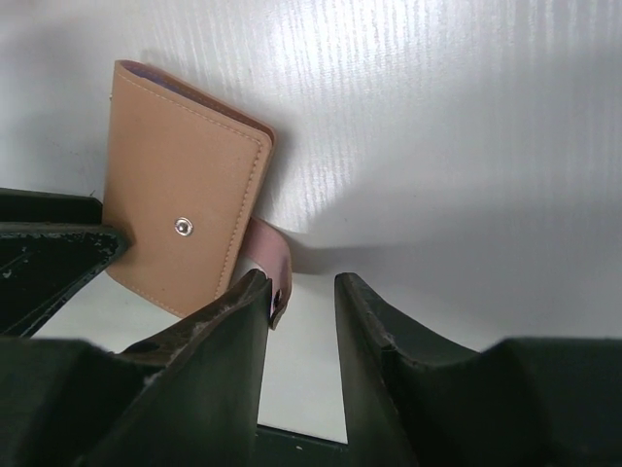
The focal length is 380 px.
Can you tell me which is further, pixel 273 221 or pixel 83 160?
pixel 83 160

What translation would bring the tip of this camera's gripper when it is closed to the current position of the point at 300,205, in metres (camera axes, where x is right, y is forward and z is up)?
(-0.002, 0.013, 0.030)

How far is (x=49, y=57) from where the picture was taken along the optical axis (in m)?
0.181

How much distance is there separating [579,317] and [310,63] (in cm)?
13.7

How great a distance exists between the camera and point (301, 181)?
158mm

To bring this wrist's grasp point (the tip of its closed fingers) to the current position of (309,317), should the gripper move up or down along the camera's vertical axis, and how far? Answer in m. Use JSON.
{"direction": "down", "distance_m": 0.022}

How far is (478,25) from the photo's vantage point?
118 mm

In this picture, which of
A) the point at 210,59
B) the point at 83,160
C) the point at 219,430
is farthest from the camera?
the point at 83,160

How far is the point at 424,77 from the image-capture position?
5.07 inches

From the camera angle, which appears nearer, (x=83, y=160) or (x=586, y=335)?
(x=586, y=335)

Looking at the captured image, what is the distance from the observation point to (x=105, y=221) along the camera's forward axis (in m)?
0.182

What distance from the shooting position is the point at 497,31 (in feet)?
0.384

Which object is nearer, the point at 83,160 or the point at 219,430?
the point at 219,430

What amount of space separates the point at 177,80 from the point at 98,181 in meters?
0.079

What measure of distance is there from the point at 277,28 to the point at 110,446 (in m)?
0.139

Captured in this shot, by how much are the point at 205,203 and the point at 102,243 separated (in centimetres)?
5.2

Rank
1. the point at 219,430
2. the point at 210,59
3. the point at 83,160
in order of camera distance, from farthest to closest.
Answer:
the point at 83,160 > the point at 210,59 > the point at 219,430

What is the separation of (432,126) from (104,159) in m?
0.158

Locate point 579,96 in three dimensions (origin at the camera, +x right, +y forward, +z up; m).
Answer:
(0.082, 0.116, 0.042)

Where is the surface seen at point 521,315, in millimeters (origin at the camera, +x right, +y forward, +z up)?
(82, 149, -32)

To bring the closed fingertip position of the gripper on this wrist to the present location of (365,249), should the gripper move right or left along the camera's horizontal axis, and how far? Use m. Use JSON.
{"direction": "right", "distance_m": 0.026}

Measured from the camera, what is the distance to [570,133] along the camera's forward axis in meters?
0.120

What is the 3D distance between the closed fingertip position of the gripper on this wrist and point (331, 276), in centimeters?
2.4

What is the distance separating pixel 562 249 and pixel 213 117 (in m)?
0.132

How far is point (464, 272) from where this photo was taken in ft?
0.489

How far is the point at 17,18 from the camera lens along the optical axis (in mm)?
179

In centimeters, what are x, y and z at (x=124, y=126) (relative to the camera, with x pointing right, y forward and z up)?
(-7.4, 15.2, 4.2)
